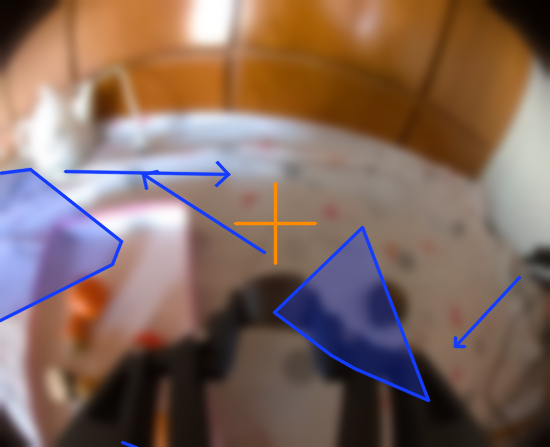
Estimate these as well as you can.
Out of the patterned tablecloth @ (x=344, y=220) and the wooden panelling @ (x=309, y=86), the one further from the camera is the wooden panelling.
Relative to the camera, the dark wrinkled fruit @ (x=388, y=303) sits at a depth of 174 millimetres.
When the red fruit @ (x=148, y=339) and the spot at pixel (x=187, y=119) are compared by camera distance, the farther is the spot at pixel (x=187, y=119).
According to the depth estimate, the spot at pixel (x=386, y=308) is 173 millimetres from the camera.
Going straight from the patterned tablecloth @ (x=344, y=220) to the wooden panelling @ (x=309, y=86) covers 266 millimetres.
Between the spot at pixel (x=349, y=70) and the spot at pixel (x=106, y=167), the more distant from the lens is the spot at pixel (x=349, y=70).
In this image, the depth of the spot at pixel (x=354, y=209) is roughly 279 millimetres.
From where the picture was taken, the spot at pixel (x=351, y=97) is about 324 millimetres away.
